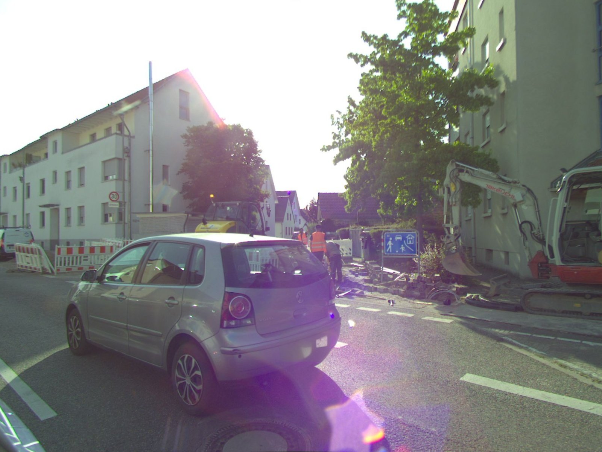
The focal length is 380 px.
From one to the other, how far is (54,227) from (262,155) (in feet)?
61.2

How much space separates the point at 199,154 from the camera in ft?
84.4

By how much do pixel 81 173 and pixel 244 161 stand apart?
12053mm

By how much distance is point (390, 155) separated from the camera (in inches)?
559

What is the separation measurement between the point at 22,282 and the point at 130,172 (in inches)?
509

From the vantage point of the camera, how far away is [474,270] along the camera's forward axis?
8257mm

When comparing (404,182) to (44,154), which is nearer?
(404,182)

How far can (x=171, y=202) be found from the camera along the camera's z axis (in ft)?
88.7

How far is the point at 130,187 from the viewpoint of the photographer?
24576 mm

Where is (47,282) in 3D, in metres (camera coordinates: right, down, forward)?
(-8.66, 1.88, 12.81)

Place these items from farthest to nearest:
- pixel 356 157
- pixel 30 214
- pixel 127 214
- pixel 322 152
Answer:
pixel 30 214
pixel 127 214
pixel 322 152
pixel 356 157

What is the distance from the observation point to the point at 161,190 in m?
26.4

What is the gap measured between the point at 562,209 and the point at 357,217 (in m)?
22.8

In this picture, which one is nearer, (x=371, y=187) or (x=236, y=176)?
(x=371, y=187)

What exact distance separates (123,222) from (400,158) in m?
16.9

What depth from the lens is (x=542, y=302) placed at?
6.72 m

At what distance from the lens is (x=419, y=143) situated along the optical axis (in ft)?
42.1

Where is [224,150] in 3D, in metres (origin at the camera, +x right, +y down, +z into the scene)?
(-5.22, -5.07, 25.77)

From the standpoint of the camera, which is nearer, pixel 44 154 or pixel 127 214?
pixel 127 214

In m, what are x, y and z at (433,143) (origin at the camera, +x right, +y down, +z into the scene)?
(4.61, -2.77, 13.05)

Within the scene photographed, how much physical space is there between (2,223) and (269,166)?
3182 centimetres

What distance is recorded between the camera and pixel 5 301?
8.87 meters

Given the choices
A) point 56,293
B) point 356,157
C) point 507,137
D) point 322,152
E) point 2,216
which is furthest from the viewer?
point 2,216
